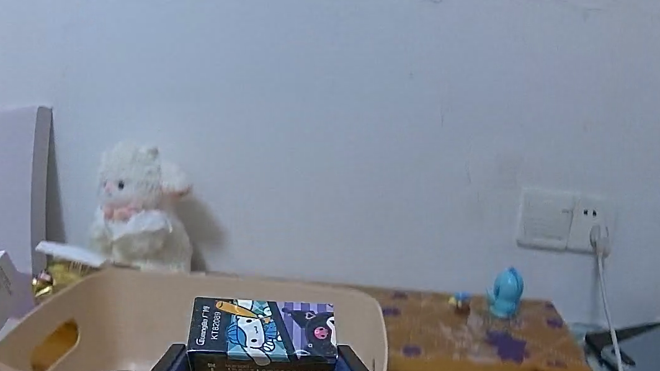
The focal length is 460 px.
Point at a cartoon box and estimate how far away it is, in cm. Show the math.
Location: (256, 342)
Edge pixels: (189, 338), (335, 346)
Apparent size = √((335 − 189)² + (346 − 338)²) = 146 px
Real size ≈ 4.3 cm
Distance = focal length × real size ÷ apparent size = 460 × 4.3 ÷ 146 = 13.5 cm
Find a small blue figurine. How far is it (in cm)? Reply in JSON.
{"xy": [507, 289], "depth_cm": 57.4}
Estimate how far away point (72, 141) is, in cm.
74.4
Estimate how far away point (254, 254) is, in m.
0.734
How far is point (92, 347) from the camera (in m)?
0.447
